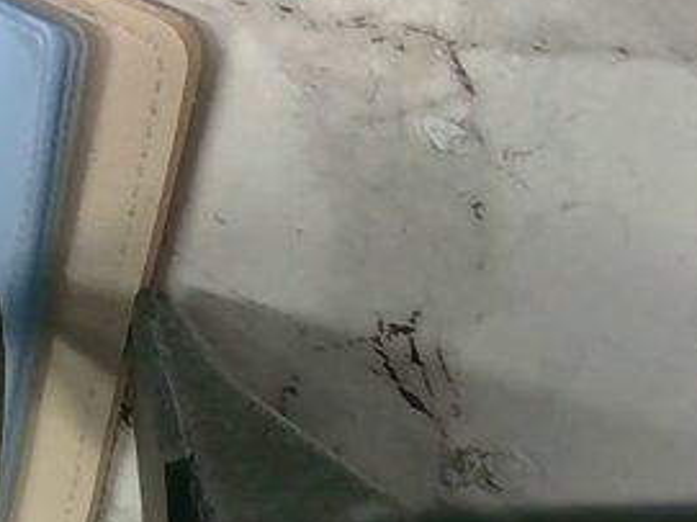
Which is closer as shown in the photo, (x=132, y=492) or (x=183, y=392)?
(x=183, y=392)

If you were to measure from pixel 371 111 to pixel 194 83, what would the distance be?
0.074 feet

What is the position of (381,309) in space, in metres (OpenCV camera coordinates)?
(0.003, 0.006, 0.135)

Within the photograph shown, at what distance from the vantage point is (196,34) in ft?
0.44

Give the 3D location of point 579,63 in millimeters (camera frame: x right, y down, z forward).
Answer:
(22, -20, 116)

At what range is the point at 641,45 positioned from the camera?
11.3cm

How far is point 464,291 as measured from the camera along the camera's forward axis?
0.428 feet

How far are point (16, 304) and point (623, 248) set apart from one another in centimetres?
8.0

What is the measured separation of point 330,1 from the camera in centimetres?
12.5

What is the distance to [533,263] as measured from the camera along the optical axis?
4.95 inches

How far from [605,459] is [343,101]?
1.88 inches

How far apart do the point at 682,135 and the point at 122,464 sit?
3.57 inches

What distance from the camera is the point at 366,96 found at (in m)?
0.13

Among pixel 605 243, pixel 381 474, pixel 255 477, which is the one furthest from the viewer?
pixel 381 474

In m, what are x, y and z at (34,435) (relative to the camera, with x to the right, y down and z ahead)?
(-0.046, 0.026, 0.162)

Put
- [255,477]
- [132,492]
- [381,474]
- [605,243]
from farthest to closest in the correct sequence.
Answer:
[132,492]
[381,474]
[605,243]
[255,477]

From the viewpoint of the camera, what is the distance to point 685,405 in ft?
0.41

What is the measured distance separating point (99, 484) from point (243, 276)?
0.142 feet

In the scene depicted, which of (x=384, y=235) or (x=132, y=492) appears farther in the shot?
(x=132, y=492)

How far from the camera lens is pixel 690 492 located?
12.7 centimetres

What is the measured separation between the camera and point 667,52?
11.3cm

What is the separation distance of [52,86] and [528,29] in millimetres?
58
